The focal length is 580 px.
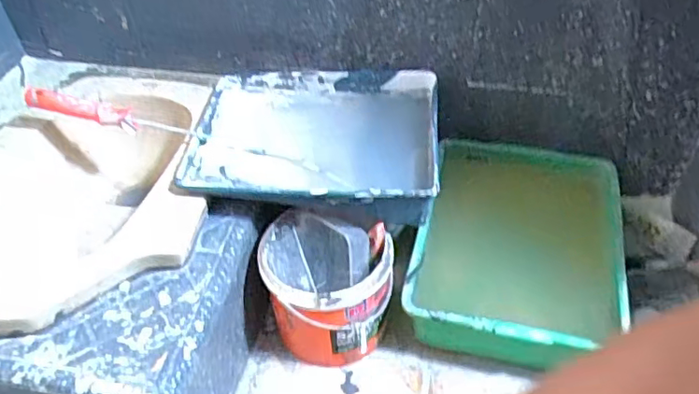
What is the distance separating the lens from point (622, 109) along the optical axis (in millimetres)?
992

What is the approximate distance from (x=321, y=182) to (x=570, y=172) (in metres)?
0.472

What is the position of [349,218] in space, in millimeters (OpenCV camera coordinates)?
(-1, 31, 825)

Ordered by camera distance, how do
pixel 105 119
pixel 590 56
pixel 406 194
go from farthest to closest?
pixel 590 56
pixel 105 119
pixel 406 194

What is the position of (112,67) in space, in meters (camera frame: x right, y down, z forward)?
(-0.464, -0.253, 1.129)

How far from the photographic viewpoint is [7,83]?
1118 millimetres

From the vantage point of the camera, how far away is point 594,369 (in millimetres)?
267

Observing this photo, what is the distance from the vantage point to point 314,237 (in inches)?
35.37

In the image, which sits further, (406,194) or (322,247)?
(322,247)

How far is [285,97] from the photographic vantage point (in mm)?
986

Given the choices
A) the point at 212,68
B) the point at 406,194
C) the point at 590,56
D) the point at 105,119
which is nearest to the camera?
the point at 406,194

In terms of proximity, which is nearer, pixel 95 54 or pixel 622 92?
pixel 622 92

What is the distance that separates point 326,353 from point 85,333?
1.138ft

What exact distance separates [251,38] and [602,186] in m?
0.672

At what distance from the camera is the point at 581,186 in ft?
3.344

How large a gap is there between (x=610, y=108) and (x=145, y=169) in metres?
0.846

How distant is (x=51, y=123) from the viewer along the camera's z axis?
964 mm

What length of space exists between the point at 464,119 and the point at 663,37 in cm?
33.7

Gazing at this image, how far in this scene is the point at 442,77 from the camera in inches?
40.14

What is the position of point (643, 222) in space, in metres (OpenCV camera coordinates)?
(0.536, 0.047, 1.049)

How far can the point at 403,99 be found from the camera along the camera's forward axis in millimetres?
977

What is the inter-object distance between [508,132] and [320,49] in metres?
0.375

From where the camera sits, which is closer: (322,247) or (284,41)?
(322,247)
